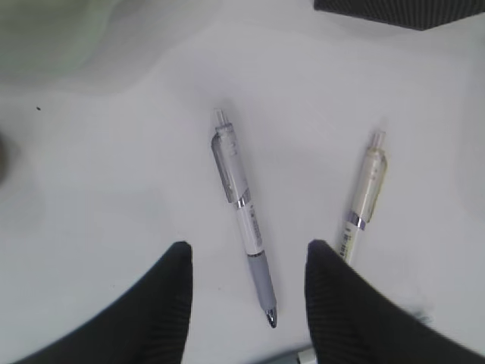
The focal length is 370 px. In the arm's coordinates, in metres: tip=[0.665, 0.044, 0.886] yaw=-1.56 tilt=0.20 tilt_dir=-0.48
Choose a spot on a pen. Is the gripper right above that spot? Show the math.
Pen: at (224, 148)
Spot straight below the gripper: (229, 187)
Offset right in the image ≈ -0.003 m
Offset up in the image ≈ 0.024 m
Image right, in the arm's axes = (cos(yaw), sin(yaw)) = (cos(-1.56), sin(-1.56)) = (0.011, -1.000)
Image up, in the arm's axes = (-sin(yaw), cos(yaw)) = (1.000, 0.011)
Move = offset right · image right + offset up · image up = -0.003 · (0.011, -1.000) + 0.024 · (1.000, 0.011) = (0.024, 0.003) m
Target = tip + move = (0.665, 0.044) + (0.024, 0.003) = (0.689, 0.047) m
Length of the move = √(0.024² + 0.003²) = 0.024 m
Lined up (within 0.02 m)? 0.024 ≥ 0.02, so no
